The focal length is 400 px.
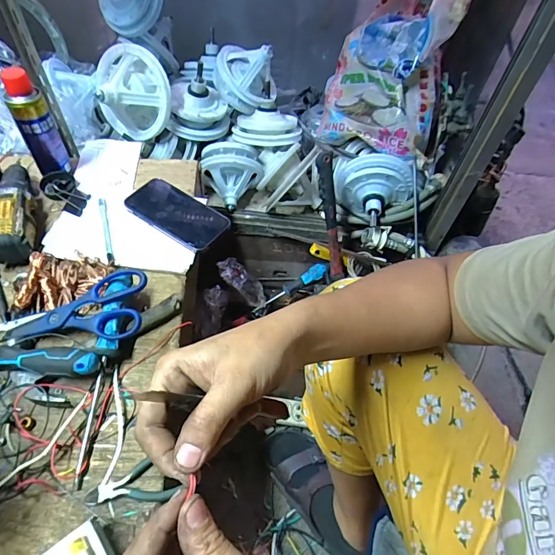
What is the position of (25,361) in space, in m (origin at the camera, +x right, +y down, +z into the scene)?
(-0.282, 0.094, 0.444)

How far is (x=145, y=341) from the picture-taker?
515 mm

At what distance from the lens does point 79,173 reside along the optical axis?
686 millimetres

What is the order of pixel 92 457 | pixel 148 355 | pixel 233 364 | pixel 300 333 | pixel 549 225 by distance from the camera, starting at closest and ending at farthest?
pixel 233 364
pixel 300 333
pixel 92 457
pixel 148 355
pixel 549 225

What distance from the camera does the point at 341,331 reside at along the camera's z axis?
0.311 meters

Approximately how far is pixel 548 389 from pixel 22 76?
0.719 metres

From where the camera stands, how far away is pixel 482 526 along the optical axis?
1.307 ft

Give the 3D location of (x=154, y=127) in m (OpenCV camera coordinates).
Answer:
(-0.247, -0.301, 0.795)

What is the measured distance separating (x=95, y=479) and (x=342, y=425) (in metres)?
0.282

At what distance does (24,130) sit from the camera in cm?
60.1

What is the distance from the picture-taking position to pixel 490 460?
0.415 metres

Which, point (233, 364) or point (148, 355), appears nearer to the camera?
point (233, 364)

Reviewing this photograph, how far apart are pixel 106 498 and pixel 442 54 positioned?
3.067ft

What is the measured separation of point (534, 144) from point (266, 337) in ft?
5.630

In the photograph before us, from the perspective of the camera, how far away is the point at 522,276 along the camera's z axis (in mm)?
304

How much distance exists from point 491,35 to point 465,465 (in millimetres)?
862

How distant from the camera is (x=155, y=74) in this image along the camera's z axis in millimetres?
749

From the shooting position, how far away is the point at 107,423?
452mm

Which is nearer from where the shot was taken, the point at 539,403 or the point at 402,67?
the point at 539,403

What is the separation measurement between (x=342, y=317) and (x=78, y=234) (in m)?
0.458

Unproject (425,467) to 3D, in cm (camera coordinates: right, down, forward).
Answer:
(15.5, 20.0, 41.8)

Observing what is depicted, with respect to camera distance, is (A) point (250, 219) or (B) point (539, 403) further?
(A) point (250, 219)

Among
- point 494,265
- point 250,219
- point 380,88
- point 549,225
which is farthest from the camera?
point 549,225
